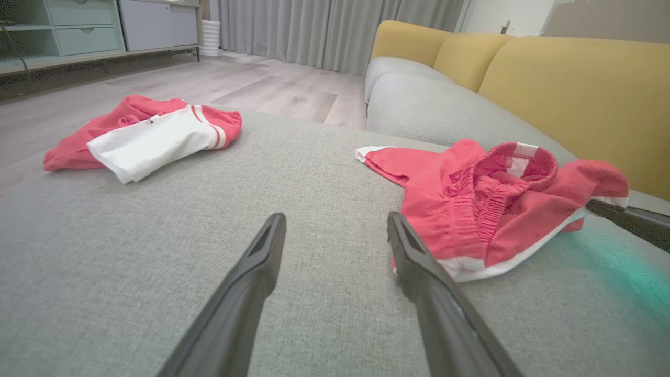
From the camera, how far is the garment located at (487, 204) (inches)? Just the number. 8.7
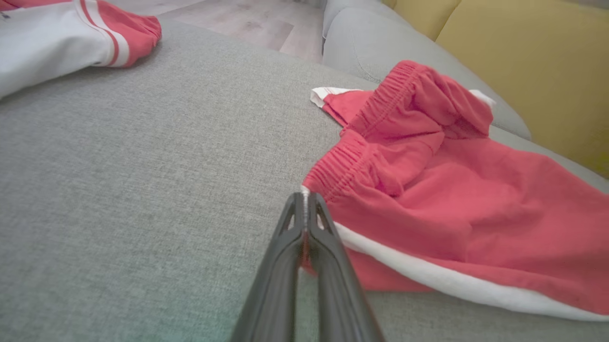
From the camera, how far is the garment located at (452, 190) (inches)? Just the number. 6.9
